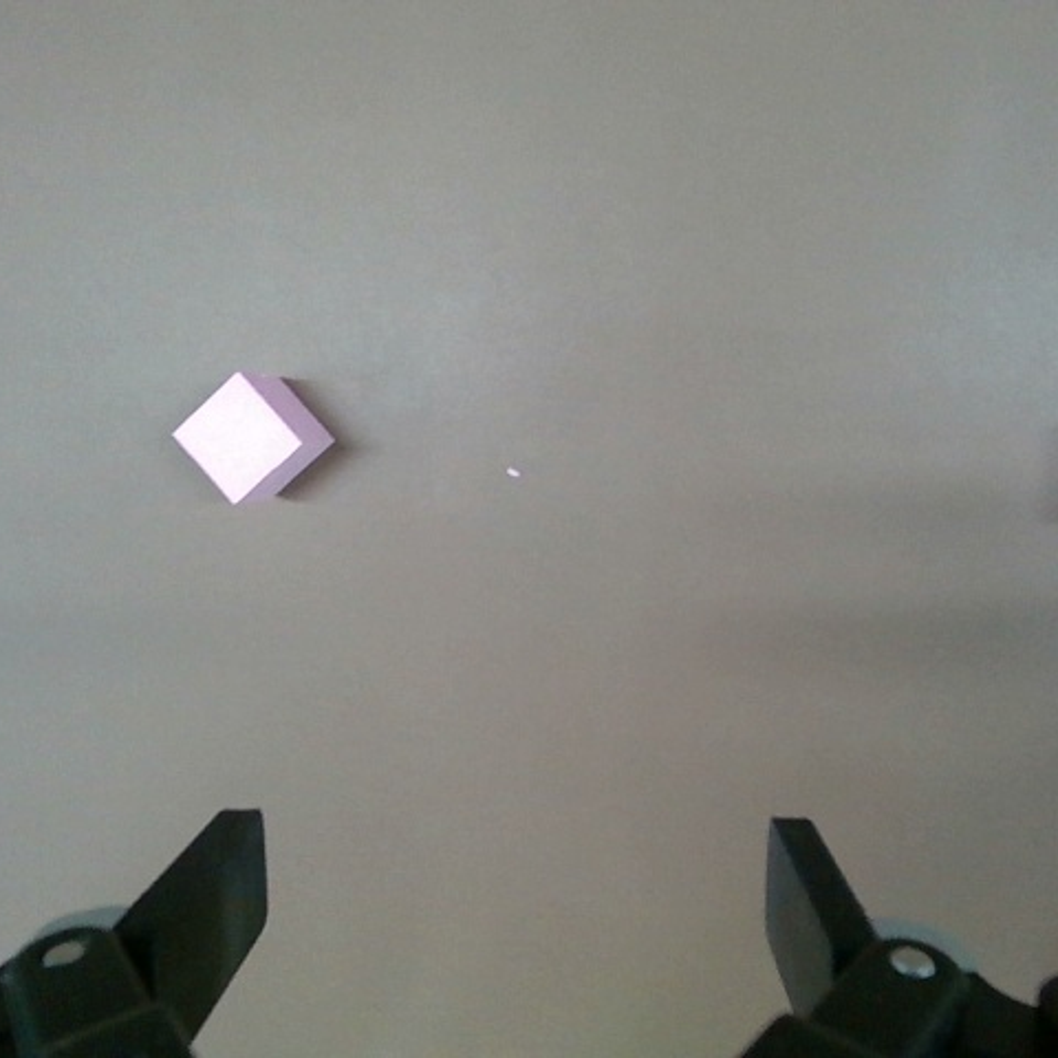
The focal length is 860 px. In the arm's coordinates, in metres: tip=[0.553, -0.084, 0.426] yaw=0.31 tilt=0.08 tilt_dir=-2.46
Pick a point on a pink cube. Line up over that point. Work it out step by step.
Pink cube: at (252, 435)
Where the gripper would land: (605, 554)
Error right in the image ≈ -0.218 m
Error up in the image ≈ 0.087 m
Image right, in the arm's axes = (cos(yaw), sin(yaw)) = (cos(0.31), sin(0.31)) = (0.952, 0.305)
Image up, in the arm's axes = (-sin(yaw), cos(yaw)) = (-0.305, 0.952)
Move = error right · image right + error up · image up = -0.218 · (0.952, 0.305) + 0.087 · (-0.305, 0.952) = (-0.234, 0.016) m
New position = tip + move = (0.553, -0.084) + (-0.234, 0.016) = (0.319, -0.068) m
Distance to move = √((-0.234)² + 0.016²) = 0.235 m
Lined up already (within 0.02 m)? 0.235 ≥ 0.02, so no
